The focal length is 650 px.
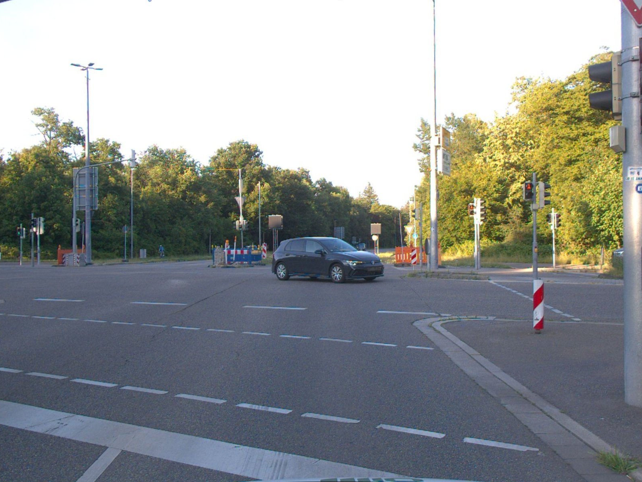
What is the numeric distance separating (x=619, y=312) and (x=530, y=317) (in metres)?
1.88

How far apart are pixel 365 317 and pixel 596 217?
34.5 metres

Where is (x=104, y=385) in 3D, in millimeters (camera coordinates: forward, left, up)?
(6720, 2216, -1414)

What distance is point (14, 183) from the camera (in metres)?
74.6

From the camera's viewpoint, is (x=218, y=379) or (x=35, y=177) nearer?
(x=218, y=379)

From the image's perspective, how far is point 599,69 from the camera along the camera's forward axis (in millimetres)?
6219

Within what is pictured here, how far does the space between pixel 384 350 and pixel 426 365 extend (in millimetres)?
1028

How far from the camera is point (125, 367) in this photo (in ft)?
25.0

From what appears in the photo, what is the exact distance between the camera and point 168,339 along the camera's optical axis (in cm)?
988

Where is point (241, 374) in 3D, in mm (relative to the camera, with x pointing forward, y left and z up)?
(7345, 894, -1435)

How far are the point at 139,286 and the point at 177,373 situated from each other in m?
13.7

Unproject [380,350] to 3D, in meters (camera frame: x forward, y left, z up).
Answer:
(8.73, -0.81, -1.41)

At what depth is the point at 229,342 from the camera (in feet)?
30.9

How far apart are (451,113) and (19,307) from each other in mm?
68354

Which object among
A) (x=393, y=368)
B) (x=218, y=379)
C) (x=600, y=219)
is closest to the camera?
(x=218, y=379)

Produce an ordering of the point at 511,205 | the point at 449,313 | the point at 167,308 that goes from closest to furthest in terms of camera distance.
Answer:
the point at 449,313 < the point at 167,308 < the point at 511,205

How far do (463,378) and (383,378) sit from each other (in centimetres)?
87

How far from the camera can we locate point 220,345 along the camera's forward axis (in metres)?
9.31

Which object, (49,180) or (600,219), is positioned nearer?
(600,219)

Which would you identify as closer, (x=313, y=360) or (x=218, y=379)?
(x=218, y=379)

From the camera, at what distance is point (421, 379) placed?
7.04m

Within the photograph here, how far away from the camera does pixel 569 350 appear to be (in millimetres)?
8544

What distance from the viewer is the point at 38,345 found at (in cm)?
939
